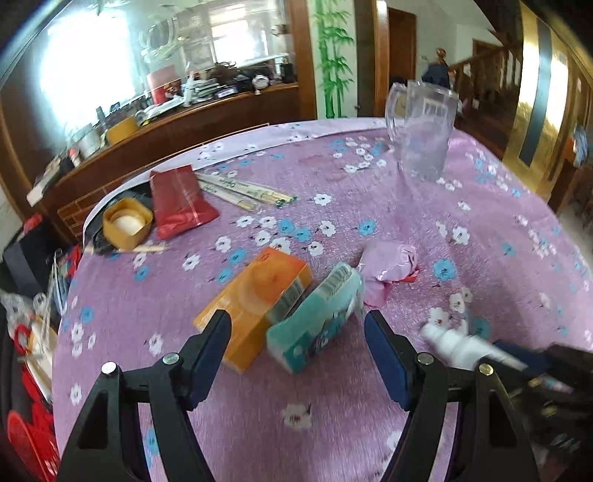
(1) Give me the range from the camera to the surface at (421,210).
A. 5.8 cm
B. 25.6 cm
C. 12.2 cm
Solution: B. 25.6 cm
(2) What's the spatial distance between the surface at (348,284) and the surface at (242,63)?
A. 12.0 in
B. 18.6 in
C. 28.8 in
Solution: C. 28.8 in
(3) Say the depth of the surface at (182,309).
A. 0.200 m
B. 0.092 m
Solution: A. 0.200 m
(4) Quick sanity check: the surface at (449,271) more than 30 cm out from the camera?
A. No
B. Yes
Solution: A. No
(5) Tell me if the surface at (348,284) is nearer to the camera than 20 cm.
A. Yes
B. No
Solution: A. Yes
